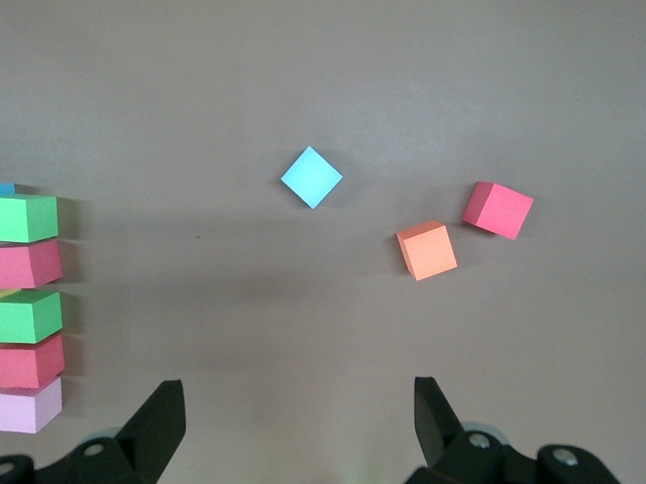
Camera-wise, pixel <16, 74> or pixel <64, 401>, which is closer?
pixel <16, 74>
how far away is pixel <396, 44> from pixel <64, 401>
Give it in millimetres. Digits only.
769
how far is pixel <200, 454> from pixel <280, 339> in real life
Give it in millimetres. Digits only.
254
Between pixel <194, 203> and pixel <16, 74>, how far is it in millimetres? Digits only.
303
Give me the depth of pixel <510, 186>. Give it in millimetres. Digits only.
581
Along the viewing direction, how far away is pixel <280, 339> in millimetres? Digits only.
624
